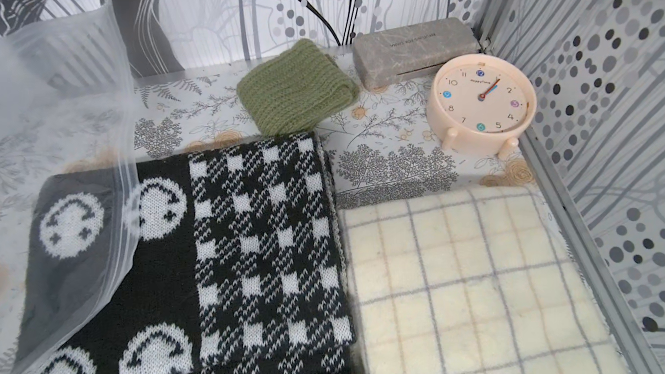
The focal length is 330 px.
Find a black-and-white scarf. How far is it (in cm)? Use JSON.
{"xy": [252, 261], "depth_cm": 31.7}
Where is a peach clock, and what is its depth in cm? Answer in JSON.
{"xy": [482, 110], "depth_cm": 40.0}
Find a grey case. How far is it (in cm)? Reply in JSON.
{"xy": [413, 49], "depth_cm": 43.7}
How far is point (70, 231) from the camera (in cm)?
32.8
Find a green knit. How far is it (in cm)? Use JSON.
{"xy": [299, 87], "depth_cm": 39.9}
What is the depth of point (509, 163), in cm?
40.2
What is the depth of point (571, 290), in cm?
29.9
